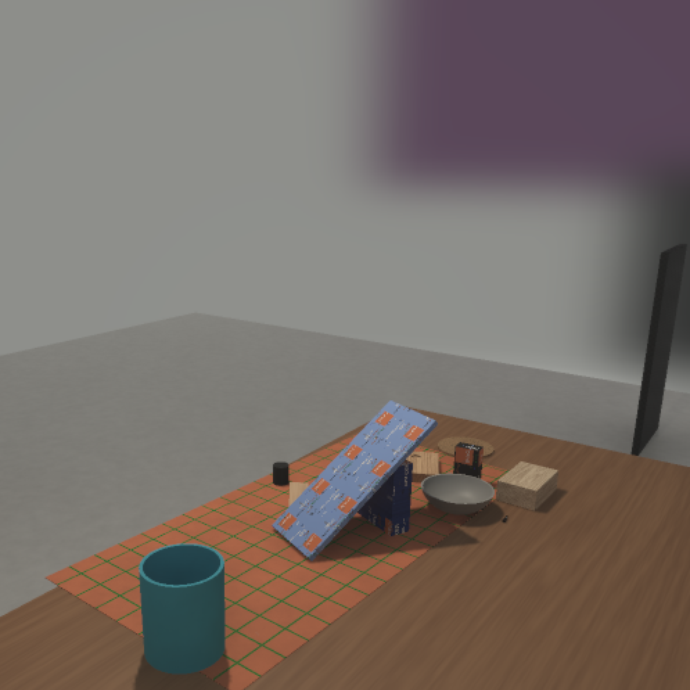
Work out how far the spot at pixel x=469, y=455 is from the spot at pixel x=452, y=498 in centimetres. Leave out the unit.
8.1
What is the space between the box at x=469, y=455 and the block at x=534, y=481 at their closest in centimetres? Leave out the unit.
4.2
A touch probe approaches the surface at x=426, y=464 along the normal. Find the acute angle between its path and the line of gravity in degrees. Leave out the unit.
1
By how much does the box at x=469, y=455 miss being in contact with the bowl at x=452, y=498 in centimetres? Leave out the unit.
3.3
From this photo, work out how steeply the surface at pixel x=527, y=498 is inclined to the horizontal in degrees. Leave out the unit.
90
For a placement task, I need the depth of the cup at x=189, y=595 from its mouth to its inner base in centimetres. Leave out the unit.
9.5
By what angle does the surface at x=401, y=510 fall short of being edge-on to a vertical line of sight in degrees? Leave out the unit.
0
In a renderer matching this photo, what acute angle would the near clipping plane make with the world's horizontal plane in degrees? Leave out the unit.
76
